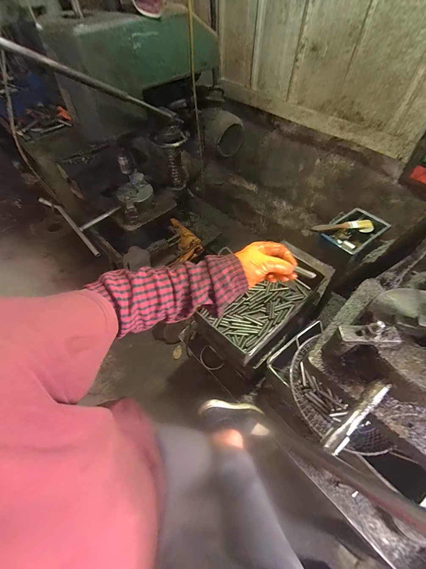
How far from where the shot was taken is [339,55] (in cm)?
96.3

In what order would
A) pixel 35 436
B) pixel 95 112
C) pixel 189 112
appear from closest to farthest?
pixel 35 436 < pixel 95 112 < pixel 189 112

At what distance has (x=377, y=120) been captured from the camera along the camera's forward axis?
1.022 metres

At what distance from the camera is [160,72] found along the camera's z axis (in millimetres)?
847

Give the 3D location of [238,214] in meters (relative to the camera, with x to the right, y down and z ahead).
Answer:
(0.215, -0.588, 2.058)

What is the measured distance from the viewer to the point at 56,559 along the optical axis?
7.80 inches

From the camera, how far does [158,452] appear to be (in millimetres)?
541

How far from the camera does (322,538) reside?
3.299 ft

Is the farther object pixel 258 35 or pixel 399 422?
pixel 258 35

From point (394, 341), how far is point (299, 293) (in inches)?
24.22

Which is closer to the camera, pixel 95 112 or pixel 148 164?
pixel 95 112

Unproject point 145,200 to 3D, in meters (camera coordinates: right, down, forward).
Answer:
(-0.307, -0.382, 1.121)

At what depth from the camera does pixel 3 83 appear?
1449 mm

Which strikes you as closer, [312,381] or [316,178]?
[312,381]

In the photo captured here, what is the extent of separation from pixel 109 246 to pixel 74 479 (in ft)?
3.712

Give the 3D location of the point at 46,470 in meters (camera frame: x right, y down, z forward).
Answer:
(-0.144, 0.160, 0.212)

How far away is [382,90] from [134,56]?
0.911 m

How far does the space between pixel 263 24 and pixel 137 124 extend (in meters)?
0.794

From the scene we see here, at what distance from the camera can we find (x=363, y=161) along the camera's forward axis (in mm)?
1169

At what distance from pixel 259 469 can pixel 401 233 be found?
129.3 cm

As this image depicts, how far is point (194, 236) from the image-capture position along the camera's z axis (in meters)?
1.363

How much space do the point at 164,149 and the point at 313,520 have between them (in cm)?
170.4

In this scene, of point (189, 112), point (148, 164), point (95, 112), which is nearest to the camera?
point (95, 112)
